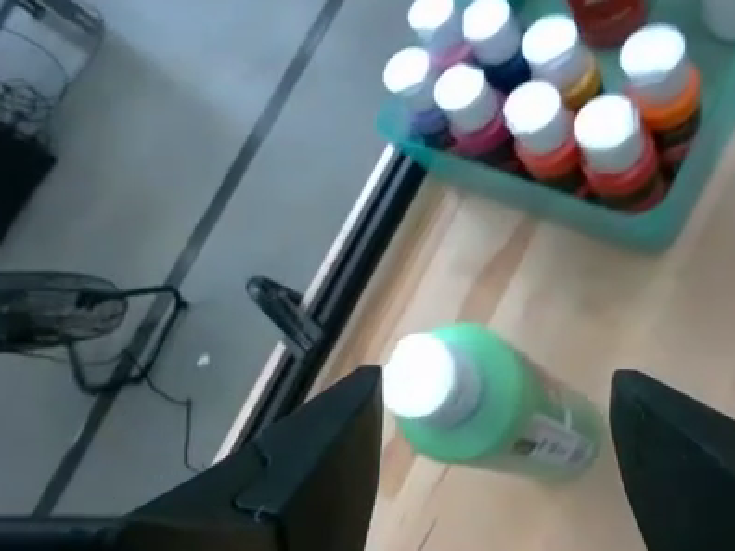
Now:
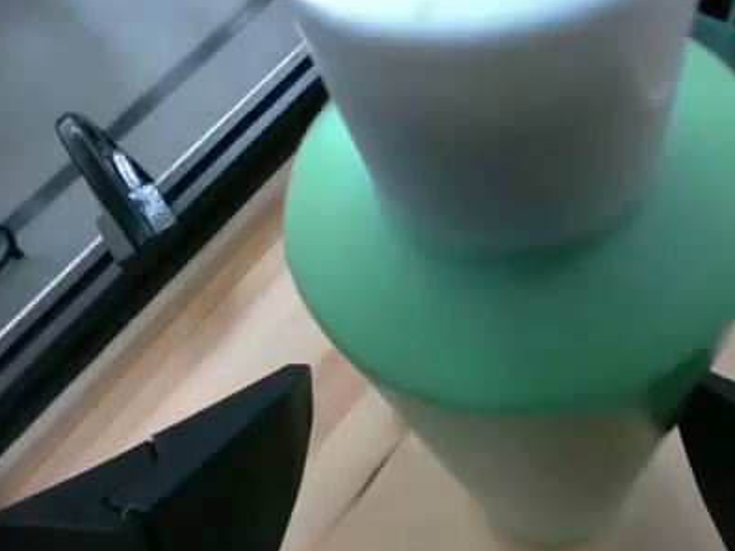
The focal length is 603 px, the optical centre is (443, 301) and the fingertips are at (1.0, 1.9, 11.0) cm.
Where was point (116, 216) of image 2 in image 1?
[290, 336]
